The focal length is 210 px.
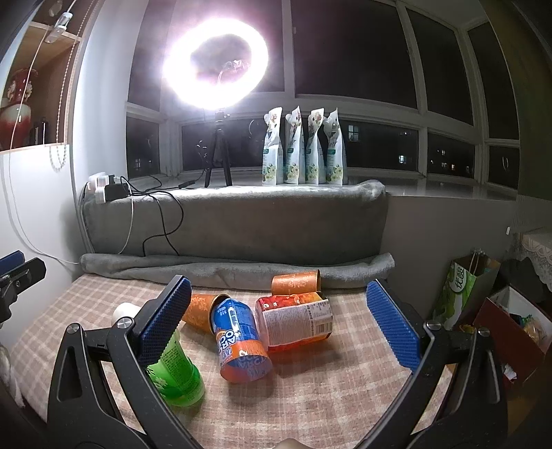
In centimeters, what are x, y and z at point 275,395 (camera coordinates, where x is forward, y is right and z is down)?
(19.9, -0.2, 22.2)

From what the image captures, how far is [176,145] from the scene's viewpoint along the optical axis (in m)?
1.15

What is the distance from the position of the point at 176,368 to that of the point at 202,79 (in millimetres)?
617

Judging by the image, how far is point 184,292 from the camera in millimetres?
98

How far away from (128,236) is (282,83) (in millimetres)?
1098

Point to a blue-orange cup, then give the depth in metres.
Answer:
[239,341], 0.227 metres

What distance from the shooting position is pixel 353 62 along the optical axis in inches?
39.87

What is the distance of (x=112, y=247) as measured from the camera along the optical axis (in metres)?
0.48

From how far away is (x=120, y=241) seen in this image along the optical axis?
1.551 feet

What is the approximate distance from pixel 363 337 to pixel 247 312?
0.19 meters

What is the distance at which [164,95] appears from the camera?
1.00 metres

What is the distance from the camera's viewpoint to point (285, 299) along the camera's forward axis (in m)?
0.28

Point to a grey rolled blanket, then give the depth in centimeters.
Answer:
(238, 267), 43.8 centimeters

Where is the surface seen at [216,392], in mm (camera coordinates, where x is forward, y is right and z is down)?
(198, -79, 224)

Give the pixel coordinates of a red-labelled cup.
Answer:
[296,321]

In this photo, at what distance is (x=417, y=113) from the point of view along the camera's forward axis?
3.539 feet

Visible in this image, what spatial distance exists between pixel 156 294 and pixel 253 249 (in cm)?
25.0

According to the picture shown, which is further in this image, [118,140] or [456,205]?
[118,140]

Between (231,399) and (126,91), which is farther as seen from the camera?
(126,91)

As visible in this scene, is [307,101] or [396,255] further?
[307,101]
